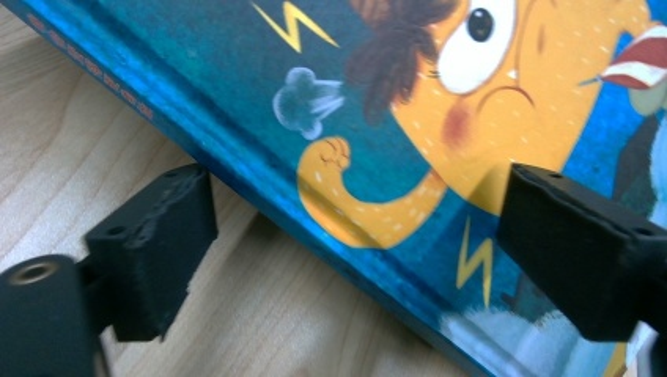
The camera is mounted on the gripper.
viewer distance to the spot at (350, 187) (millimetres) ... 89
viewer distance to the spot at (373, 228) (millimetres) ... 92
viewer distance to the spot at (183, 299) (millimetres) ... 73
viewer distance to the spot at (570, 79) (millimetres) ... 102
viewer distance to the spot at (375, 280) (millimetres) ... 90
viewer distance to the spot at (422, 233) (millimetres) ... 95
